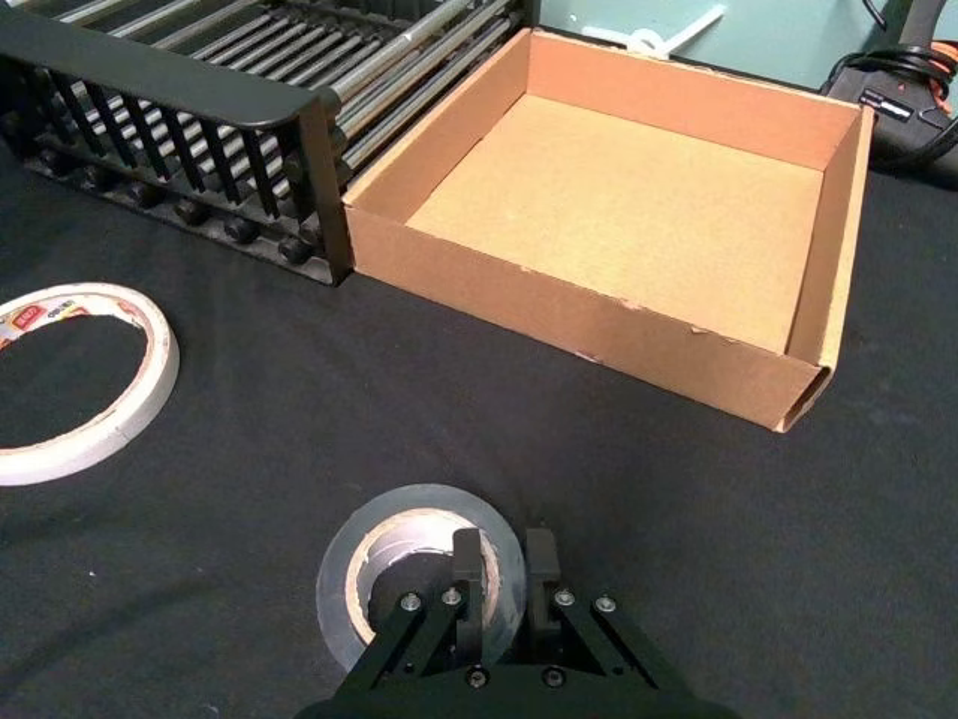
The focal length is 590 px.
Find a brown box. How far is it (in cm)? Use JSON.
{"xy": [647, 216], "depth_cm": 30.7}
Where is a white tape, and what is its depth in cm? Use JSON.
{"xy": [48, 460], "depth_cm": 20.7}
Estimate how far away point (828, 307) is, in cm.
21.2
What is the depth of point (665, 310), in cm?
26.5
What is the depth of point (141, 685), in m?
0.17
